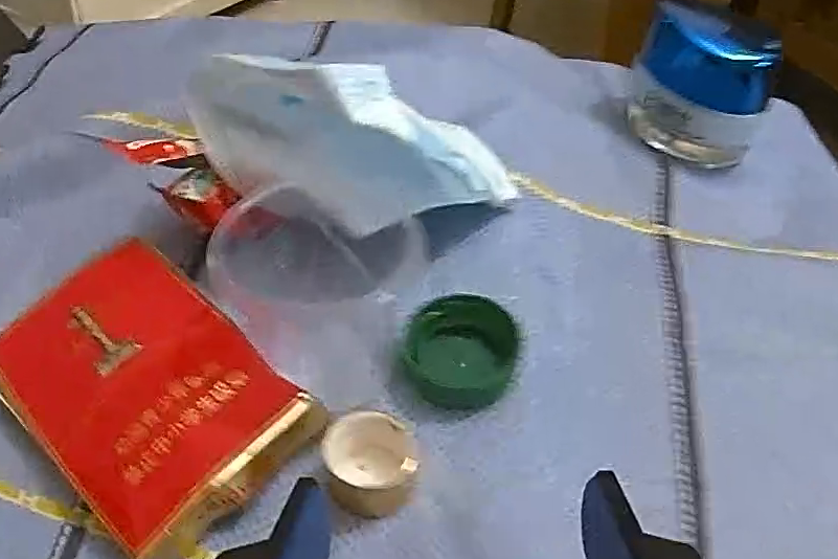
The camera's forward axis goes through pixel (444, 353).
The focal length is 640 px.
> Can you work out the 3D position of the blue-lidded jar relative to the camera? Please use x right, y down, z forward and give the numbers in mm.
[104, -106, 238]
